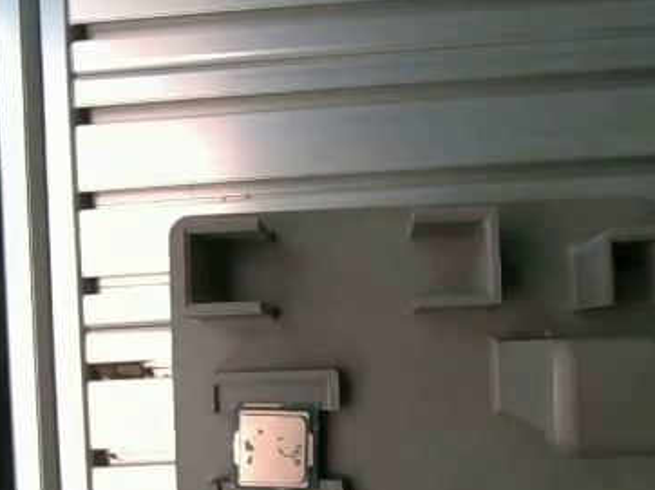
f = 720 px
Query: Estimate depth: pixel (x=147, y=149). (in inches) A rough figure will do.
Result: 13 inches
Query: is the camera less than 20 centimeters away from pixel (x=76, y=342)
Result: no
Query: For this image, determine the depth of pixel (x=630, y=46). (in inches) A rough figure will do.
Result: 13 inches
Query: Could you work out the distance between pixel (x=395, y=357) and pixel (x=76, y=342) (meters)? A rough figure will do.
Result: 0.15 meters
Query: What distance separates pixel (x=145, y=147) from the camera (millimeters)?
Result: 339 millimeters
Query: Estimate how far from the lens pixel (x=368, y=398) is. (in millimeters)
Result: 311 millimeters
